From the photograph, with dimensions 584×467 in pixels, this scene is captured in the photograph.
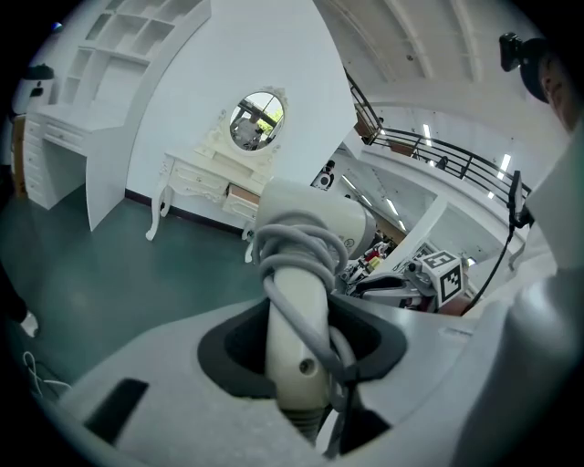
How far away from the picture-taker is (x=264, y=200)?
12.3 centimetres

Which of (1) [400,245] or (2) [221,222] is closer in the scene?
(2) [221,222]

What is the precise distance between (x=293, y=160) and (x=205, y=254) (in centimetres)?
134.8

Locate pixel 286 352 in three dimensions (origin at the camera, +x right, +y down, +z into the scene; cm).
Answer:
(-0.6, 7.6, 7.1)

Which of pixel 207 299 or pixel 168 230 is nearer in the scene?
pixel 207 299

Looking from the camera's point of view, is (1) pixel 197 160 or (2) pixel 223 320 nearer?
(2) pixel 223 320

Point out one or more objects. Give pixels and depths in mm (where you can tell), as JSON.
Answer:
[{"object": "handle", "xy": [296, 337], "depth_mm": 76}, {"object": "cord", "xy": [292, 240]}]

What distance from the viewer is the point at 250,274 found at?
1.38 metres

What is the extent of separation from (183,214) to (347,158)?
437.1 centimetres

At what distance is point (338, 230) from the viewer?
0.12 metres

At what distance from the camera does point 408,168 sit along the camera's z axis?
212.8cm

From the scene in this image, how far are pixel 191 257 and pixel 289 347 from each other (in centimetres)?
137.7

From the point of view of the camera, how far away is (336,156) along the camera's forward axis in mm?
4000

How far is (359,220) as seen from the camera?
12.6 centimetres

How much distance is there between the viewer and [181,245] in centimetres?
107.5

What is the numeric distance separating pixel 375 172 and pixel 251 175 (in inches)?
155.59

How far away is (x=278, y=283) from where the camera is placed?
9.9cm

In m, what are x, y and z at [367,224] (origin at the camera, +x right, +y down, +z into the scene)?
(0.071, -0.008, 0.127)
